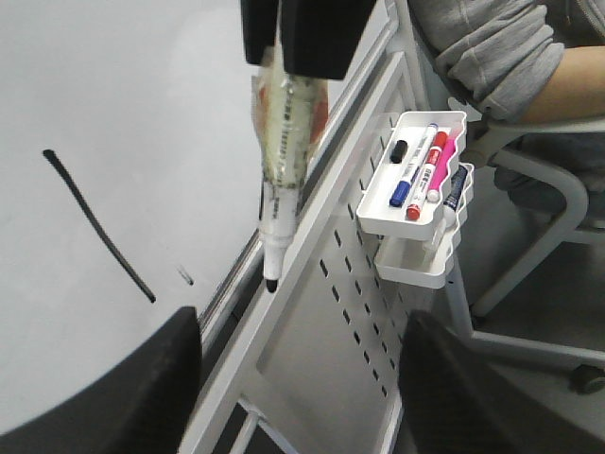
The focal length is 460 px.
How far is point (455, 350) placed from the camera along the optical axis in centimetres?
9.1

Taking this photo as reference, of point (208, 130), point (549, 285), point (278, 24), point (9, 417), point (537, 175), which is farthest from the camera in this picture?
point (549, 285)

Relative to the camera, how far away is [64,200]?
0.224 metres

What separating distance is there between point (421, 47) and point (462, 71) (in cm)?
7.2

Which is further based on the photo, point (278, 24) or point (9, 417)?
point (9, 417)

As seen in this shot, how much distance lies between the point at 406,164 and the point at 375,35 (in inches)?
6.24

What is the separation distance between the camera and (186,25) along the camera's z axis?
285mm

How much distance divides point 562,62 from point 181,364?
0.621 metres

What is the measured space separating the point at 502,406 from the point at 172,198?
9.34 inches

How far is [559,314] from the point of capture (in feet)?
3.509

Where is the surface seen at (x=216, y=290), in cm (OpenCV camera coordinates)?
(-5.9, 5.6, 31.8)

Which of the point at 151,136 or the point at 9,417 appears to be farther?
the point at 151,136

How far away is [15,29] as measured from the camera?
202 millimetres

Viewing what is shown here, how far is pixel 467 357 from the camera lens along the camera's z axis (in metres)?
0.089

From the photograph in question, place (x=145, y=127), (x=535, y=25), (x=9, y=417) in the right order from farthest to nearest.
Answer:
(x=535, y=25), (x=145, y=127), (x=9, y=417)

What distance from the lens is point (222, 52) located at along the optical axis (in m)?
0.314

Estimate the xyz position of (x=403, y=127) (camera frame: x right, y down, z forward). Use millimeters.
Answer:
(136, -110, 635)

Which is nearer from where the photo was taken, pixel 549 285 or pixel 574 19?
pixel 574 19

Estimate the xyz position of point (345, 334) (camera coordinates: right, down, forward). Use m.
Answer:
(0.046, 0.138, 0.512)

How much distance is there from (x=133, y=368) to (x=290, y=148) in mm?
88

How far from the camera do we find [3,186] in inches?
7.89

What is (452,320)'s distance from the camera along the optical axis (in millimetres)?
1015

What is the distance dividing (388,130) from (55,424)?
0.570 m
